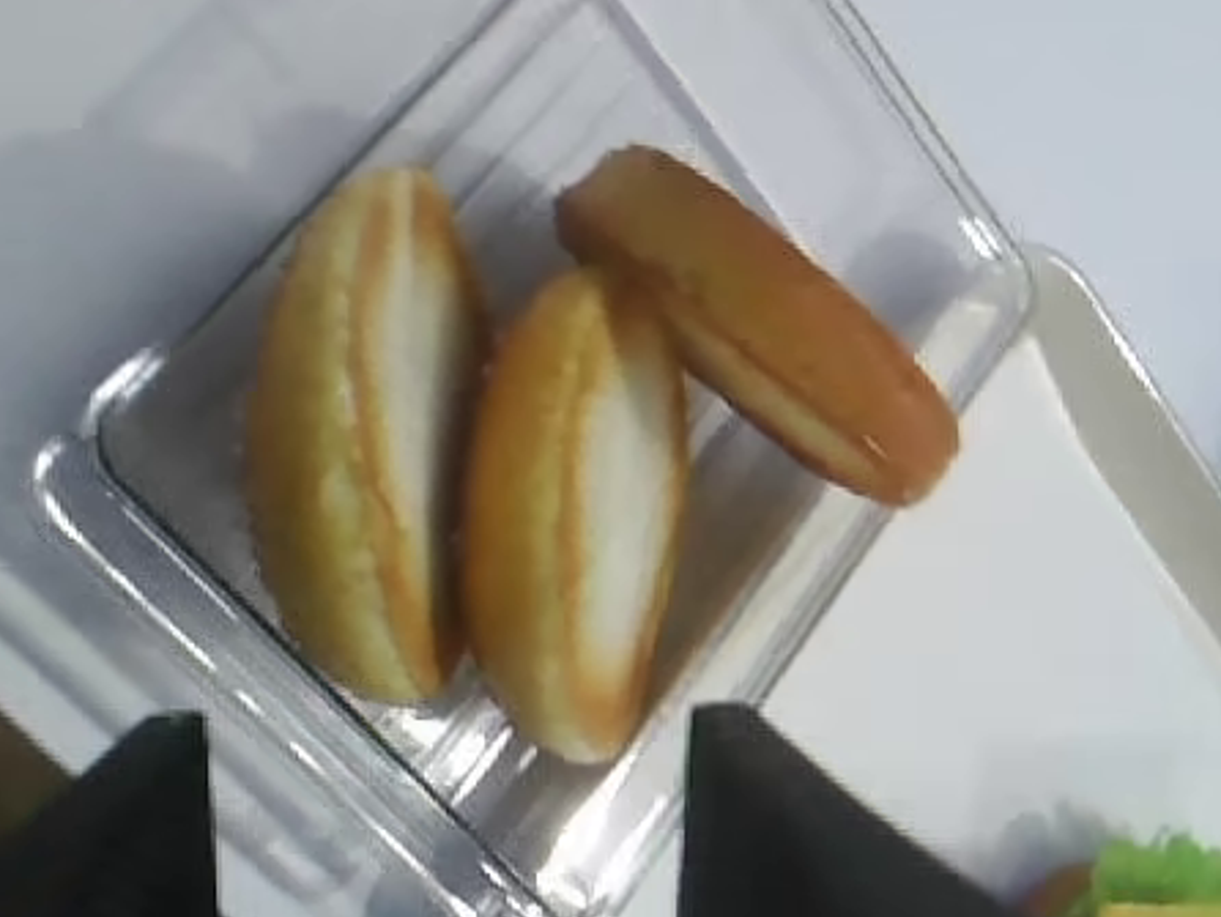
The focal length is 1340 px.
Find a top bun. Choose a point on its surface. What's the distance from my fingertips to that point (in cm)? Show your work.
Where the fingertips would meet: pixel (447, 857), depth ≈ 12.1 cm
Top bun: pixel (759, 316), depth ≈ 23.1 cm
Ahead = object depth - fingertip depth = 23.1 - 12.1 = 11.0 cm
Right of the fingertips ≈ 5.5 cm
Down from the fingertips ≈ -6.8 cm
Distance = √(ahead² + right² + down²) = √(11.0² + 5.5² + (-6.8)²) = 14.1 cm
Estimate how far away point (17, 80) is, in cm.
26.1
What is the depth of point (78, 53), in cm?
26.6
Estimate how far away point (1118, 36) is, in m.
0.418
